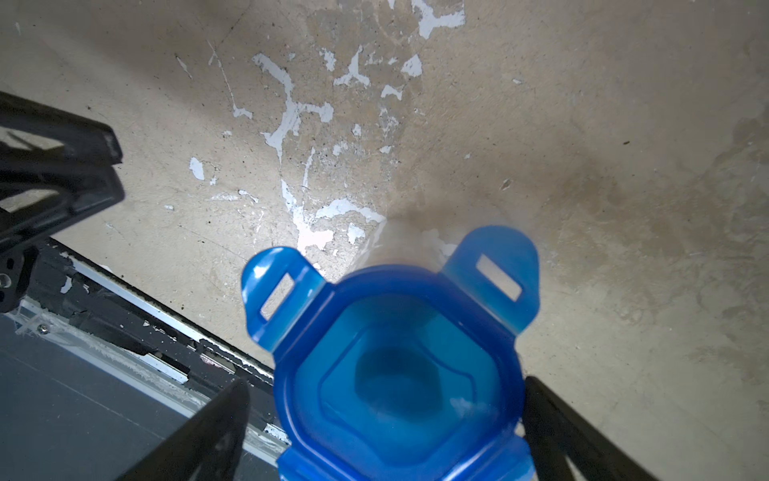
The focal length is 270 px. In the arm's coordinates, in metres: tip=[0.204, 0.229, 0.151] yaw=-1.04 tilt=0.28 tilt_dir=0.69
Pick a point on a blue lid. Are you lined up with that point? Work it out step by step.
Blue lid: pixel (399, 379)
Where the gripper would land: (384, 394)
Error right in the picture ≈ 0.005 m
Error up in the picture ≈ 0.007 m
Picture right, in the arm's axes = (cos(yaw), sin(yaw)) = (cos(-1.04), sin(-1.04)) = (0.506, -0.862)
Picture up, in the arm's axes = (-sin(yaw), cos(yaw)) = (0.862, 0.506)
Move = error right × picture right + error up × picture up = 0.005 × (0.506, -0.862) + 0.007 × (0.862, 0.506) = (0.009, -0.001) m
New position = tip + move = (0.204, 0.229) + (0.009, -0.001) = (0.213, 0.228) m
Length of the move = √(0.009² + (-0.001)²) = 0.009 m
Lined up (within 0.02 m)? 0.009 < 0.02, so yes
